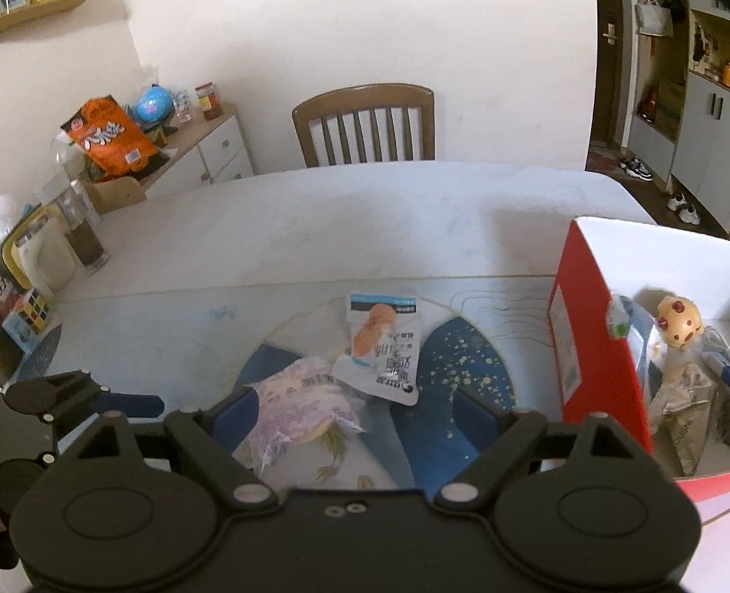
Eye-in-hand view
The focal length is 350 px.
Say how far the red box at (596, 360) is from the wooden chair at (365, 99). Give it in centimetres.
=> around 98.0 cm
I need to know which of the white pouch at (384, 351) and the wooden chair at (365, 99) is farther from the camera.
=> the wooden chair
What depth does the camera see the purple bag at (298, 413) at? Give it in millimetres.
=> around 218 mm
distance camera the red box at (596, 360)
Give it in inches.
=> around 7.0 in
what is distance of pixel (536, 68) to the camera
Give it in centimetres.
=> around 83.4 cm
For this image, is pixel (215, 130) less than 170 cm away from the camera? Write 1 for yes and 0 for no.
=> 1
